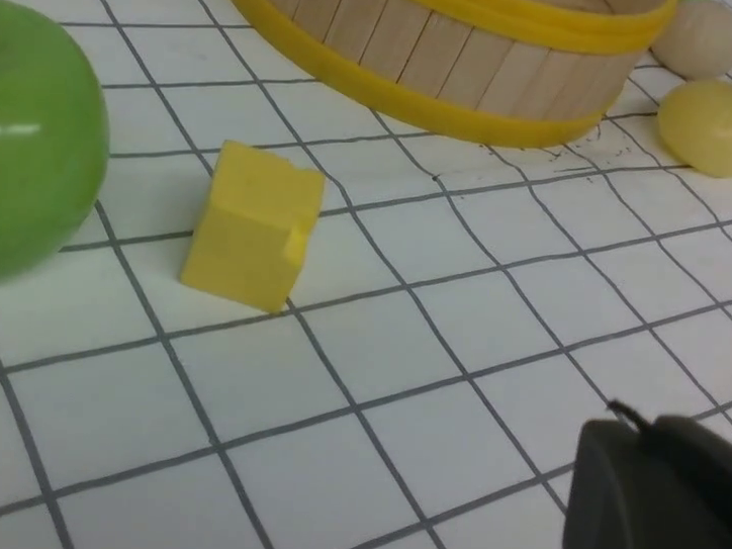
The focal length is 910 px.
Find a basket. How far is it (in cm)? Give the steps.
Pixel: (490, 64)
Edges: (244, 15), (671, 15)
Span in pixels = 671 - 244 = 427 px
Physical span ~ 18.8 cm
Distance = focal length * physical span / span in pixels = 910 * 18.8 / 427 = 40.1 cm
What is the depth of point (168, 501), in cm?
23.1
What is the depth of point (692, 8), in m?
0.509
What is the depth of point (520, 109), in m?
0.388
